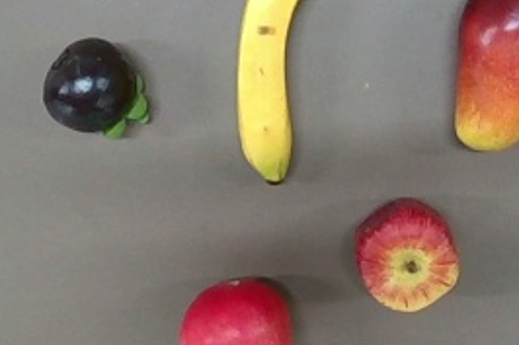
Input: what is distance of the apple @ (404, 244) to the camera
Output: 18.7 inches
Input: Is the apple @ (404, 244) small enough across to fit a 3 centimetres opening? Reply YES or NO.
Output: NO
